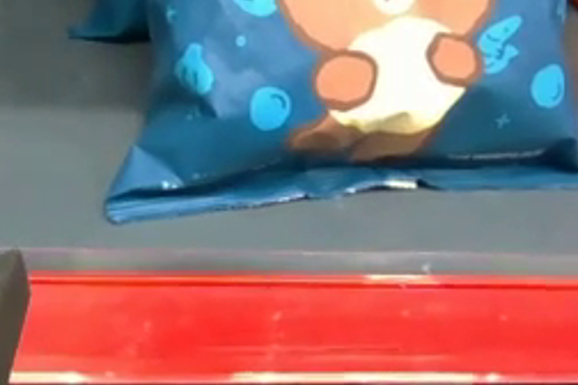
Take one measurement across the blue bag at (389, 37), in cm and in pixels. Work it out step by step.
Physical size ≈ 15.8 cm
Edges: (157, 55), (562, 24)
Apparent size = √((562 - 157)² + (55 - 24)²) = 406 px
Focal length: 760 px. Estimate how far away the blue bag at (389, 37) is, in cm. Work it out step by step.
Distance = focal length · physical size / apparent size = 760 · 15.8 / 406 = 29.6 cm
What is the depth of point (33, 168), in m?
0.31
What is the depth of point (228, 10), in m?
0.27
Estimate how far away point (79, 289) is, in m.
0.27
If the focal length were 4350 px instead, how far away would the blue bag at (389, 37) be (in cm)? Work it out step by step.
Distance = focal length · physical size / apparent size = 4350 · 15.8 / 406 = 169.3 cm
